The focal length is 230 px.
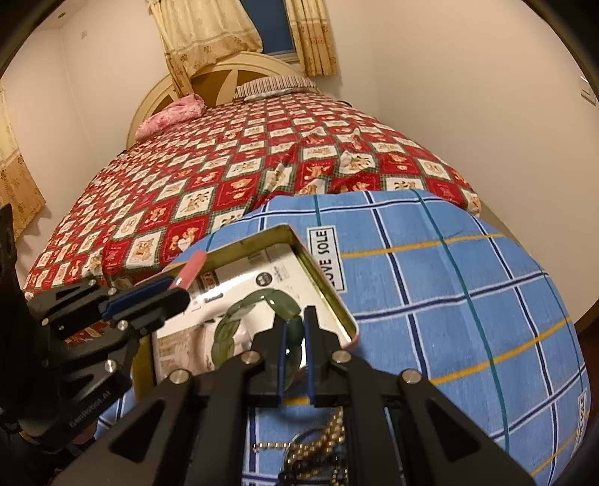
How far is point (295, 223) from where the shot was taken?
0.303m

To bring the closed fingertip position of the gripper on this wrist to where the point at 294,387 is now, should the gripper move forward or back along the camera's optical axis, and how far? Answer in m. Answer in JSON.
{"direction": "forward", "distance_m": 0.046}

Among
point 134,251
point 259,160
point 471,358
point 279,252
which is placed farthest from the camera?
point 259,160

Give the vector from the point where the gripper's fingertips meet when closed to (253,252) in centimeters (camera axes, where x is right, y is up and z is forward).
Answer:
(-4.5, 4.0, 13.0)

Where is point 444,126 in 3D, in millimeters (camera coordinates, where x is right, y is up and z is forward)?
(1002, 854, 1084)

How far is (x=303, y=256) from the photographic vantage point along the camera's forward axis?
24.8cm

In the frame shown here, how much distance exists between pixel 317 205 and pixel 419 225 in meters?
0.146

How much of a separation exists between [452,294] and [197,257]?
246 mm

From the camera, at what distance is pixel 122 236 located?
1.351ft

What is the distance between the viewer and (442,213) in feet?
0.873

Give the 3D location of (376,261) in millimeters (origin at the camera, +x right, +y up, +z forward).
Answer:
(95, -7, 248)

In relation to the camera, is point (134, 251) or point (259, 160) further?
point (259, 160)

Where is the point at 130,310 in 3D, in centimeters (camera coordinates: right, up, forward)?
(-9.5, -3.2, 10.8)

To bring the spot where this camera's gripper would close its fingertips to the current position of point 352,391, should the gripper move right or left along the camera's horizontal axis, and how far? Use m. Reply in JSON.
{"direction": "right", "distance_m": 0.017}

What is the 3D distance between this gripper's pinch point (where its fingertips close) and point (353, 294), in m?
0.118

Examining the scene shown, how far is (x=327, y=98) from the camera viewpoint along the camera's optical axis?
1206 millimetres

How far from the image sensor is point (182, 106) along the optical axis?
137.4cm

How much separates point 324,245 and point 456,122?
143.6cm

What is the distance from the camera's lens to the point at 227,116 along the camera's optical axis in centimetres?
113.6

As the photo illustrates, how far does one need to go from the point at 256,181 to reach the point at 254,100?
4.783 feet

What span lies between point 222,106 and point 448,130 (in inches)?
68.83

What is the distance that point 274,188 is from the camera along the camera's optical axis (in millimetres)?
397

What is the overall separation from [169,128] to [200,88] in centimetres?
57.3

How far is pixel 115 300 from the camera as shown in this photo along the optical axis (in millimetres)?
113

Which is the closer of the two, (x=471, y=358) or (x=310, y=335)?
(x=310, y=335)

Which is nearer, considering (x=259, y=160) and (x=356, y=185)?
(x=356, y=185)

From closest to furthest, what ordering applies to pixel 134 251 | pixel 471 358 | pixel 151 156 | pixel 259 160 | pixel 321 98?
pixel 471 358 < pixel 134 251 < pixel 259 160 < pixel 151 156 < pixel 321 98
